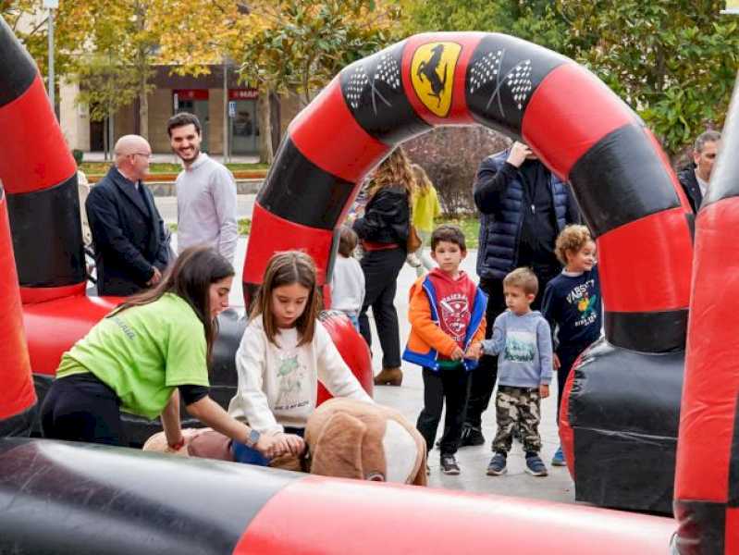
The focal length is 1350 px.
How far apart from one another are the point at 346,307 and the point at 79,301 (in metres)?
1.81

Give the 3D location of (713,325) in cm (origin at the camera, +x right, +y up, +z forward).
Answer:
(77, -11, 301)

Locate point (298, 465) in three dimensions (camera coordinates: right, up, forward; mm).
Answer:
(-251, -663, 4746)

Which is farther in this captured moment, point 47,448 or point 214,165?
point 214,165

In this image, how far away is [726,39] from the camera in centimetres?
1542

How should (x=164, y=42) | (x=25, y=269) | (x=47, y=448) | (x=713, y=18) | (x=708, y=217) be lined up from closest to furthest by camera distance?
1. (x=708, y=217)
2. (x=47, y=448)
3. (x=25, y=269)
4. (x=713, y=18)
5. (x=164, y=42)

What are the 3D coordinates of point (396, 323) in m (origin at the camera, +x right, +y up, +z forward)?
(0.19, -0.32, 9.38)

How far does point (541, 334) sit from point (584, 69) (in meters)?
1.43

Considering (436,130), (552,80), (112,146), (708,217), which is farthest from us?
(112,146)

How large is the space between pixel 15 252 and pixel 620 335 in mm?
3371

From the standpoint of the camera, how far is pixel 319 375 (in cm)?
535

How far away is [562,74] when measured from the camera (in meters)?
6.01

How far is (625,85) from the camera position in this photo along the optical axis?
17094mm

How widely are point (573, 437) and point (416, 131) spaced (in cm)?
192

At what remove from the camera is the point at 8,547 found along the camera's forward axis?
403cm

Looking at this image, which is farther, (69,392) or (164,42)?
(164,42)

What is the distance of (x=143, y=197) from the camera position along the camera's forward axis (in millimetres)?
7828

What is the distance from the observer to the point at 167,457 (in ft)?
14.0

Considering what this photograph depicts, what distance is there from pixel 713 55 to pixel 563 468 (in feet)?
31.9

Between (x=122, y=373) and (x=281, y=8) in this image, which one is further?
(x=281, y=8)

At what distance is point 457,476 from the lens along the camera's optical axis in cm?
693

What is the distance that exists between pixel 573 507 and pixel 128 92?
1459 inches

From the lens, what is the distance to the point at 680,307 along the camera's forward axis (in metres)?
5.63
